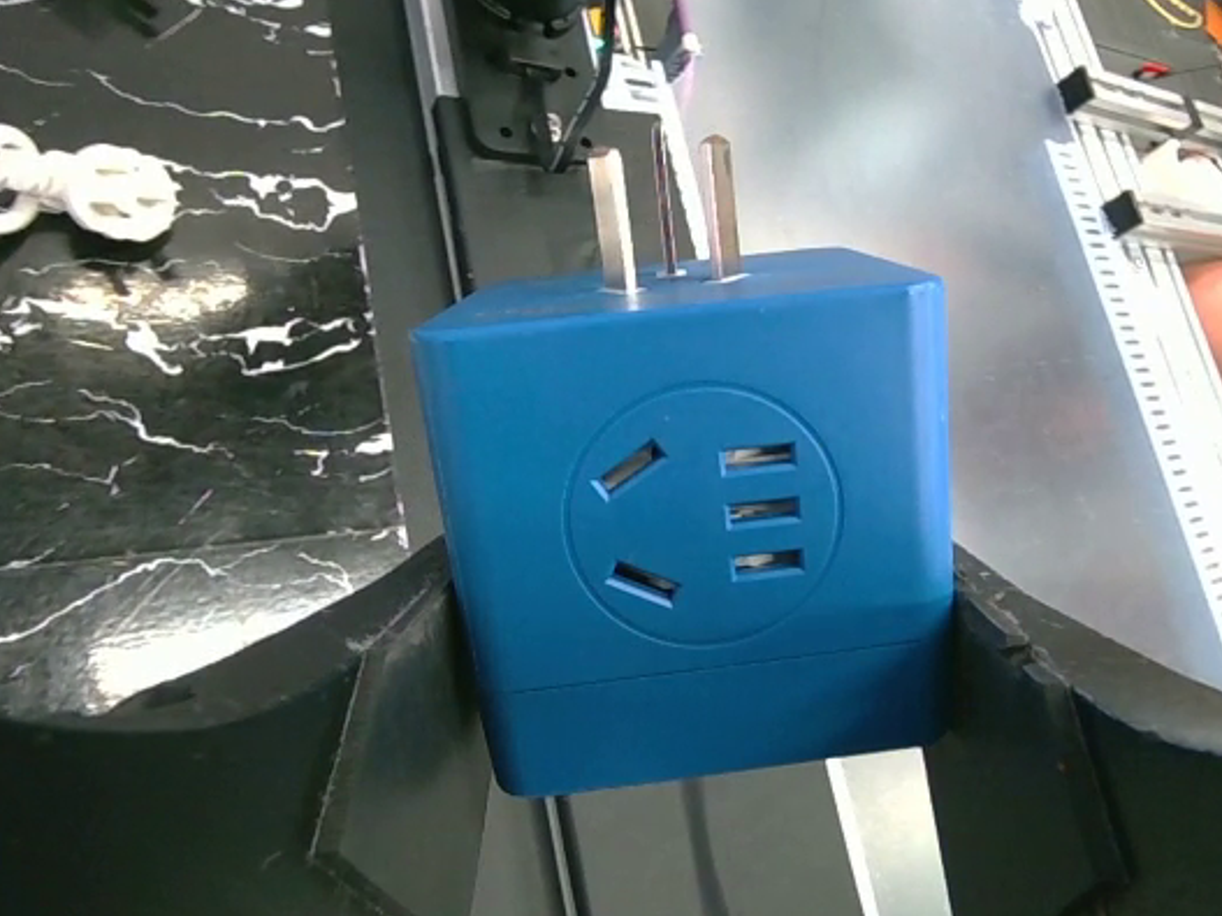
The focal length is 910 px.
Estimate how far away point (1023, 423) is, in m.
0.557
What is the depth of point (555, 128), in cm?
42.8
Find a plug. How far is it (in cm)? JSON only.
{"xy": [692, 453], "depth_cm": 9.9}
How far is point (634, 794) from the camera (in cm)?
35.1
